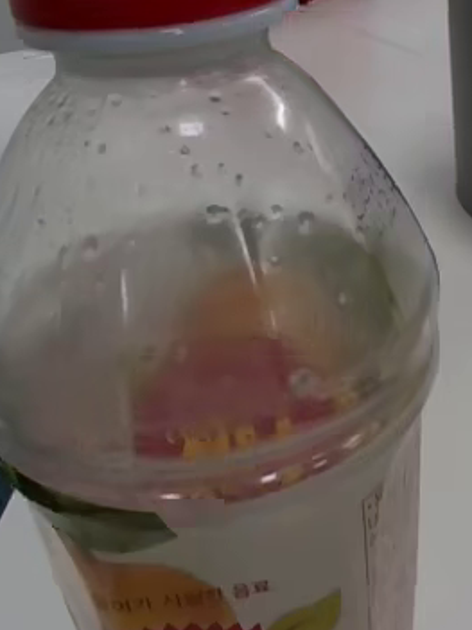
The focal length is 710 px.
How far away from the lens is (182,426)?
7.9cm

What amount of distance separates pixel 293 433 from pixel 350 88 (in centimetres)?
57.4

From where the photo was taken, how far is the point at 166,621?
0.094 meters

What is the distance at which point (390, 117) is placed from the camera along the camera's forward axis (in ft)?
1.783

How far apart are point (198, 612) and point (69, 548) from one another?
0.018 meters

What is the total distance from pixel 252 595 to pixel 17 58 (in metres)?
0.793

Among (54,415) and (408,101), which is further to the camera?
(408,101)

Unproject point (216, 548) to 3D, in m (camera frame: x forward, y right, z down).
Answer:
(0.084, -0.002, 0.027)

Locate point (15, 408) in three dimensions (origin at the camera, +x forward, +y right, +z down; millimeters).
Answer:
(85, -25, 11)

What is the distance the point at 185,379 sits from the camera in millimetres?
80

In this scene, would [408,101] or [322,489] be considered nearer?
[322,489]

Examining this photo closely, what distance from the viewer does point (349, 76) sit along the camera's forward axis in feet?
2.085

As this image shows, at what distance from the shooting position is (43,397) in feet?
0.271

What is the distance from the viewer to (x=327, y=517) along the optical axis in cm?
8.8

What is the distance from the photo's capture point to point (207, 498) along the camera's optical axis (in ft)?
0.262

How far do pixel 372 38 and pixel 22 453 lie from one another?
742mm

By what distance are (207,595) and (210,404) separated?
0.088 ft

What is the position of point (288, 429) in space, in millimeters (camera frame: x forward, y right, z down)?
(81, 6, 13)

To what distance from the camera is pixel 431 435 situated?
269 mm

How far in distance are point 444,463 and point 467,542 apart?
0.033 metres
